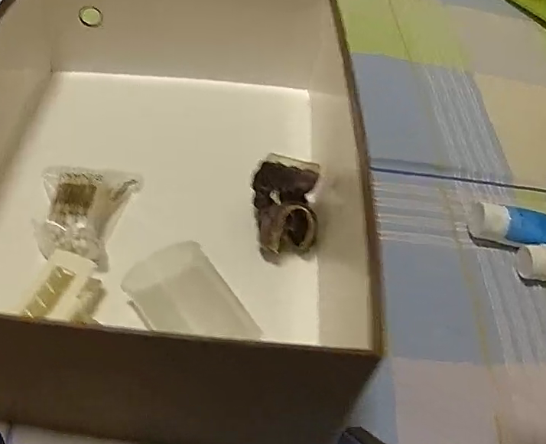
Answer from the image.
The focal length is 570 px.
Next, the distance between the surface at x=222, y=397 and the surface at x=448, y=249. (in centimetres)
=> 23.2
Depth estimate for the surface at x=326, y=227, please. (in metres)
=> 0.343
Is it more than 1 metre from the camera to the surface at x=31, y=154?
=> no
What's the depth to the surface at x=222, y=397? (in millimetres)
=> 225
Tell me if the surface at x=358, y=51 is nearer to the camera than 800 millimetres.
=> yes
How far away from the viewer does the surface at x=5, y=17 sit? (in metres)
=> 0.356
